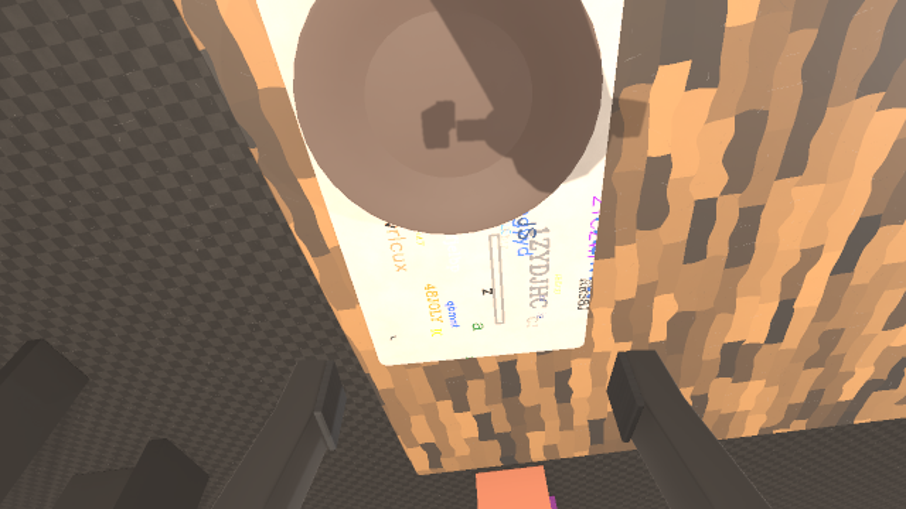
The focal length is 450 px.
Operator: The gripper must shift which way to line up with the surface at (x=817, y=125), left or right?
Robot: right
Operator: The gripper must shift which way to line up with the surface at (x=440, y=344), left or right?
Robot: left
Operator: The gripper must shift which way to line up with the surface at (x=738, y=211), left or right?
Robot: right
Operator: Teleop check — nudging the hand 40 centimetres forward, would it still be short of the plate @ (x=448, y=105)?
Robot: Nope.
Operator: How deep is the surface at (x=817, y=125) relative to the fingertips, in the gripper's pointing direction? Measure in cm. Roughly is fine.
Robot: 29
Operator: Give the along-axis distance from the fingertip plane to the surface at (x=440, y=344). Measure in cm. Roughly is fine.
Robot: 28
